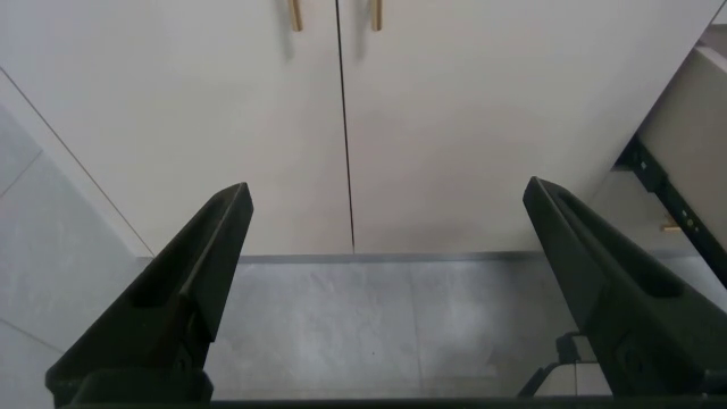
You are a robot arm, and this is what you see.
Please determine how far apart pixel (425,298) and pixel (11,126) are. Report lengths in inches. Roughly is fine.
Looks like 31 in.
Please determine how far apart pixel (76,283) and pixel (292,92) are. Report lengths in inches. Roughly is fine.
Looks like 20 in.
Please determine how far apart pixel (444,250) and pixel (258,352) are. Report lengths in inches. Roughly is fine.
Looks like 18 in.
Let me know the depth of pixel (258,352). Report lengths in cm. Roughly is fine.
77 cm, roughly.
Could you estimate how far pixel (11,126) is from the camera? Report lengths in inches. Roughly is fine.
Pixel (11,126) sits about 20 in away.
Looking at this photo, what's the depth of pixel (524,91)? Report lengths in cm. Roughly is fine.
Pixel (524,91) sits about 48 cm away.
